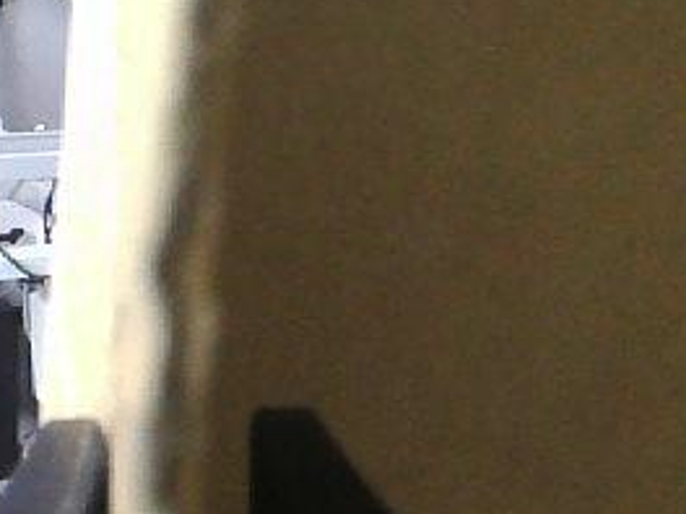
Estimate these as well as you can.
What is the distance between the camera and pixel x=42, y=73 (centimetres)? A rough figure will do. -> It's about 311 cm away.
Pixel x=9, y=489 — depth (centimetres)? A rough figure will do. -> Approximately 10 cm.
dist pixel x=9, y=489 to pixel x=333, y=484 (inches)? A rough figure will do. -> About 1 in apart.
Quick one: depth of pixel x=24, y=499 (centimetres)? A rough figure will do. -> The camera is 10 cm from pixel x=24, y=499.
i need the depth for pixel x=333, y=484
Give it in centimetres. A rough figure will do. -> 10 cm from the camera.
